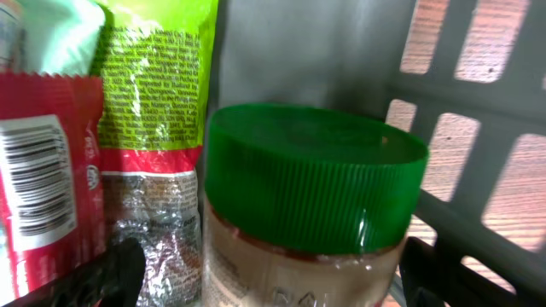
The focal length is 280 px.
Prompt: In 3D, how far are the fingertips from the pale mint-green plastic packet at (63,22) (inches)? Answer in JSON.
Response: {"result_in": 3.6}

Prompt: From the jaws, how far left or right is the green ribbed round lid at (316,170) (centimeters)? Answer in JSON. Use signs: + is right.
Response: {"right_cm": 1.0}

